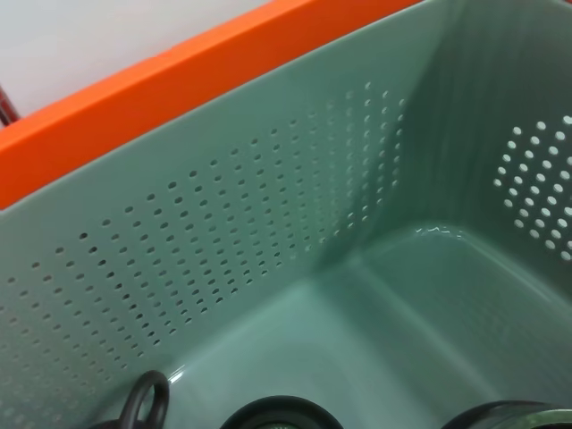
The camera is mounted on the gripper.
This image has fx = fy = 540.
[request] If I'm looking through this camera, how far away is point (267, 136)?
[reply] 23.8cm
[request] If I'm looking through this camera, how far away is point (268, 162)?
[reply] 25.0cm
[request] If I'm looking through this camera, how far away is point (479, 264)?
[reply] 34.3cm
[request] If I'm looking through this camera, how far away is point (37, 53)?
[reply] 18.4cm
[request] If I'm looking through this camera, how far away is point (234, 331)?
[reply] 33.2cm
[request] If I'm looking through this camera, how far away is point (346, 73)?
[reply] 23.8cm
